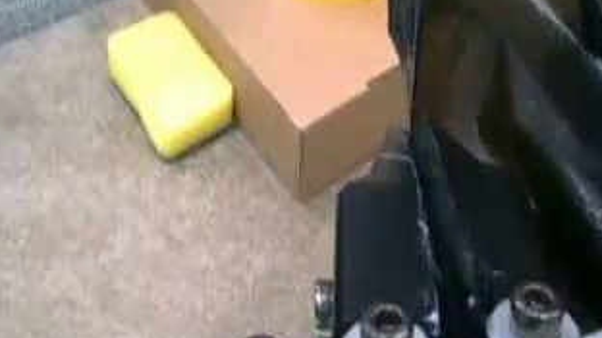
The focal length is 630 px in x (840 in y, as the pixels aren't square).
the yellow sponge estimated length: 4.3 in
